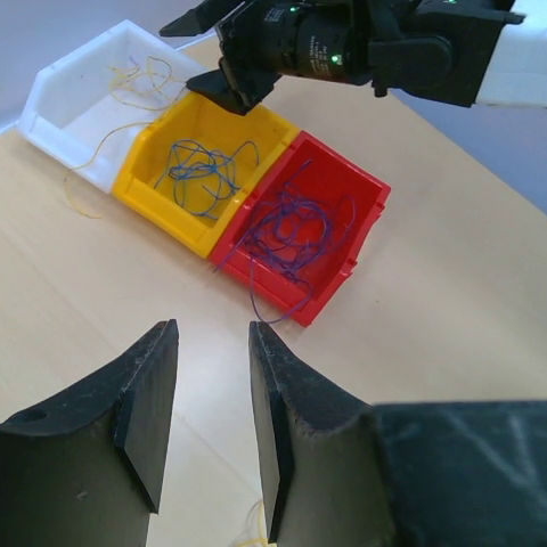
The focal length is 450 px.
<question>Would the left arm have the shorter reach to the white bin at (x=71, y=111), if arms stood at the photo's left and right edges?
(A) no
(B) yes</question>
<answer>B</answer>
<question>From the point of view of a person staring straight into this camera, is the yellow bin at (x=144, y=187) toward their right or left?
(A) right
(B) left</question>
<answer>A</answer>
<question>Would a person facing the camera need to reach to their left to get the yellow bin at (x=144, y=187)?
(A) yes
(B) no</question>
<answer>B</answer>
